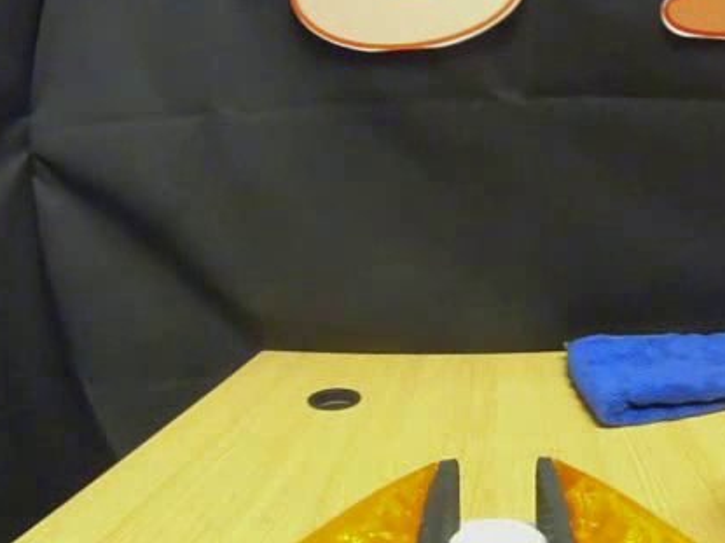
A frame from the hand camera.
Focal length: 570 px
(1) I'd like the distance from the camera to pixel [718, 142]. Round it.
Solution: ~50 cm
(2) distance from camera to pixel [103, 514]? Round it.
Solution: ~35 cm
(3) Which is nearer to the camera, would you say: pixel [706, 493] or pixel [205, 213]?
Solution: Pixel [706, 493]
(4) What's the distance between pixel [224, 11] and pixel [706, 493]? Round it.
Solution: ~71 cm
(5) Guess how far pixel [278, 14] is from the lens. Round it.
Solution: ~57 cm
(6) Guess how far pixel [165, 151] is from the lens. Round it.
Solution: ~63 cm
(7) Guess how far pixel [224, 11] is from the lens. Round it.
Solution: ~58 cm
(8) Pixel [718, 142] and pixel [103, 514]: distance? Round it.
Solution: ~70 cm
